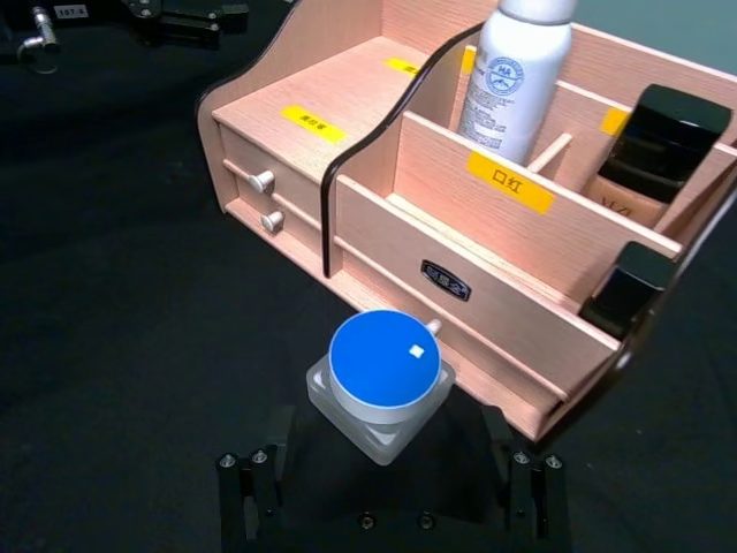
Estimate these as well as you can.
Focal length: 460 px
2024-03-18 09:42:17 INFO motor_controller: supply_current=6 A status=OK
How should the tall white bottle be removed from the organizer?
It should be gripped firmly around its body and lifted straight up until it clears the compartment walls.

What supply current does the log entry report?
6 A

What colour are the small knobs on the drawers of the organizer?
The drawer knobs are silver.

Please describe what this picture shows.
A robotic gripper is positioned near a round, blue-topped item on a dark surface, in front of a light wooden organizer that holds several containers.

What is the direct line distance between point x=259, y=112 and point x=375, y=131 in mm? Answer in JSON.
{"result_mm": 86}

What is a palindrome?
A palindrome is a word or phrase that reads the same forwards and backwards.

